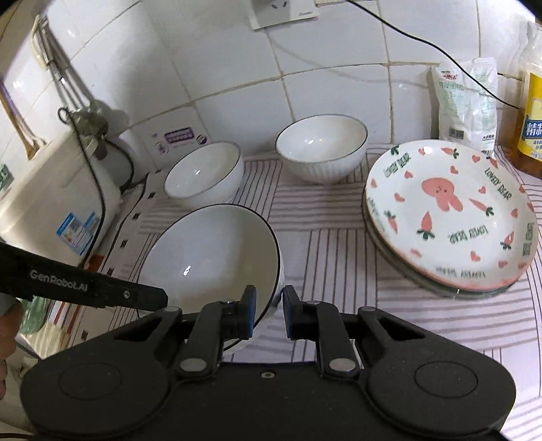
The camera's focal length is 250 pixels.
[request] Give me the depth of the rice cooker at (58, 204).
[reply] I'd estimate 297 mm.
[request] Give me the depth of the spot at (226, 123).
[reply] I'd estimate 378 mm.
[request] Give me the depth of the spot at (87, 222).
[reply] I'd estimate 357 mm.
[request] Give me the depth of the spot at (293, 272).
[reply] I'd estimate 255 mm.
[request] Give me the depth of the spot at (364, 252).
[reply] I'd estimate 243 mm.
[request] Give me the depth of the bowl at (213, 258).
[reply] I'd estimate 197 mm.
